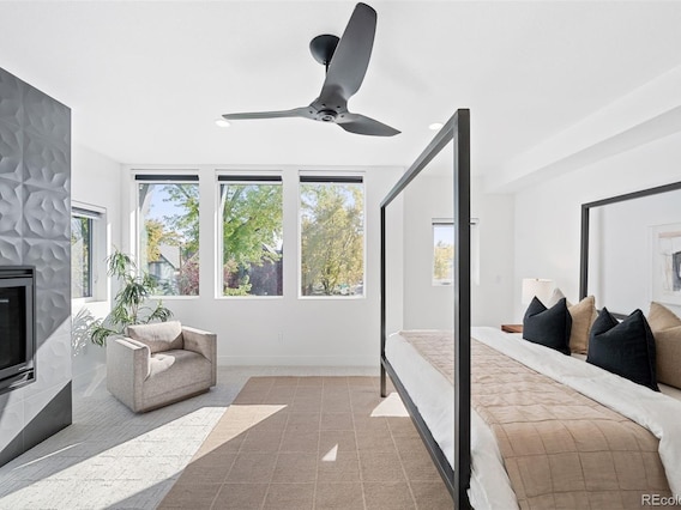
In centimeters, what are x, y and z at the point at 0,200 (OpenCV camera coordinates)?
(-214, -34, 227)

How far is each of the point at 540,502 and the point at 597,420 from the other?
457 millimetres

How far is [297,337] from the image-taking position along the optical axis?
464 cm

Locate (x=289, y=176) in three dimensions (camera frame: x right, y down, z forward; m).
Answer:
(-0.65, -1.00, 4.65)

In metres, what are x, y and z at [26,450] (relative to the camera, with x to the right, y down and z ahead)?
(-2.13, 1.33, 2.45)

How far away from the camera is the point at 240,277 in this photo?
4760 millimetres

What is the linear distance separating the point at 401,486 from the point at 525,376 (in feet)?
3.20

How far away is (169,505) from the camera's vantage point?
6.42ft

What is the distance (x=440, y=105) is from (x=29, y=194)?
9.95 feet

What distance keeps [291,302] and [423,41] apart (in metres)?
3.35

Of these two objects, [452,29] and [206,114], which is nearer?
[452,29]

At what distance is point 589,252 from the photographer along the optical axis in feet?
11.4

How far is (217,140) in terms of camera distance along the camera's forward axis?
3.65m

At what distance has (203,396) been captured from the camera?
3.49 m

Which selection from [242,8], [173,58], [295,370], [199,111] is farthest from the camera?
[295,370]

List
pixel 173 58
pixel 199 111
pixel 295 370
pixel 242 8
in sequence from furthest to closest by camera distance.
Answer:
pixel 295 370 > pixel 199 111 > pixel 173 58 > pixel 242 8

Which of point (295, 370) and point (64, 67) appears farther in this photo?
point (295, 370)

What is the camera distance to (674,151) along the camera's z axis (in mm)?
2664

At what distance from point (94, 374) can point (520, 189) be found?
5.59 meters

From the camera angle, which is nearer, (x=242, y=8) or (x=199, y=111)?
(x=242, y=8)

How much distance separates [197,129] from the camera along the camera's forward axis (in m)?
3.35

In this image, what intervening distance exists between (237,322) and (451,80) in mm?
3582

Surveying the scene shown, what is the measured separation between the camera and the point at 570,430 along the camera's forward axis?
1.46 m
